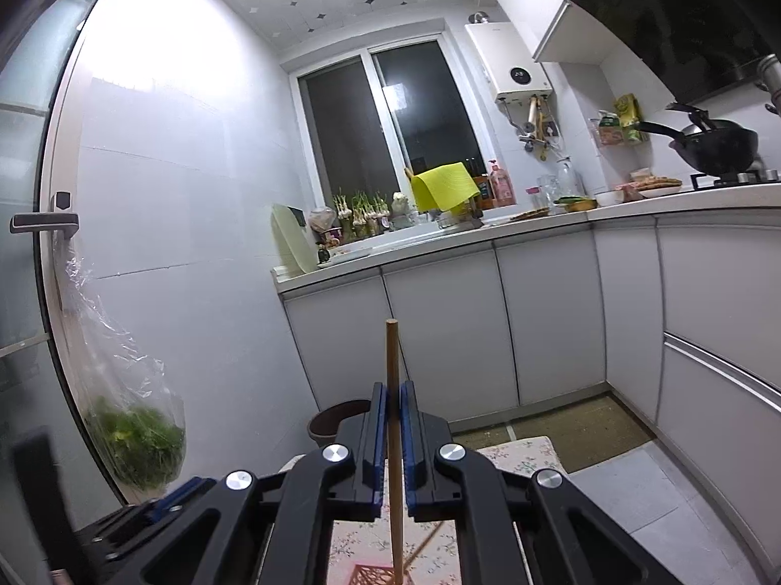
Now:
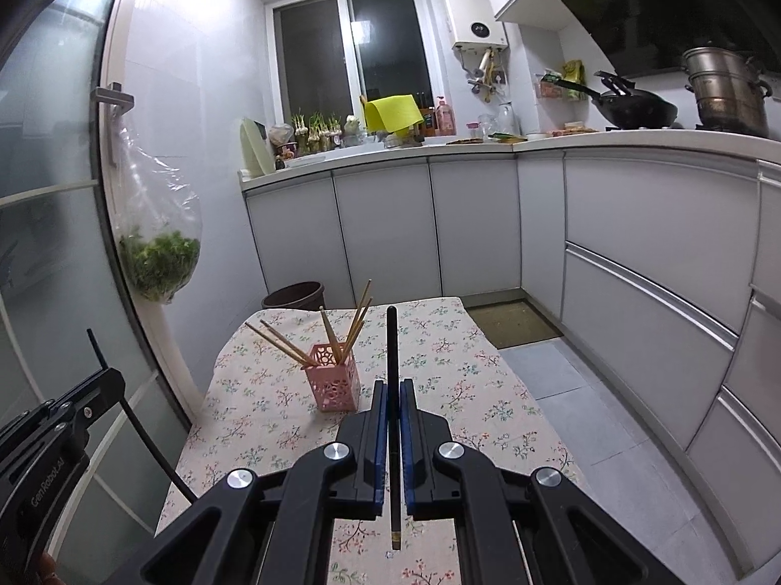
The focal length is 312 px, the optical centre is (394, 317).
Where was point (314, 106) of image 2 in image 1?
[359, 183]
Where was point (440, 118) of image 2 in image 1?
[496, 186]
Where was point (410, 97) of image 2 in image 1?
[460, 165]
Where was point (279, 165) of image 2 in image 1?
[322, 256]
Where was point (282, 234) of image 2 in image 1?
[329, 343]
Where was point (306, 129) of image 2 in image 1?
[350, 211]
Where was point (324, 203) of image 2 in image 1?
[375, 307]
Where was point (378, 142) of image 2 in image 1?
[431, 221]
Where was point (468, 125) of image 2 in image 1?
[527, 191]
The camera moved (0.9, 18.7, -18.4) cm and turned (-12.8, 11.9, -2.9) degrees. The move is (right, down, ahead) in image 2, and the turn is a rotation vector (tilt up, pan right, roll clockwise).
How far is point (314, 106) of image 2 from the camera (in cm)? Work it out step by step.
In image 1: (359, 183)
Lens distortion: too large to triangulate
Depth: about 156.4 cm
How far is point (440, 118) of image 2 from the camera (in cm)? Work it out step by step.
In image 1: (496, 186)
Lens distortion: too large to triangulate
Depth: about 156.0 cm
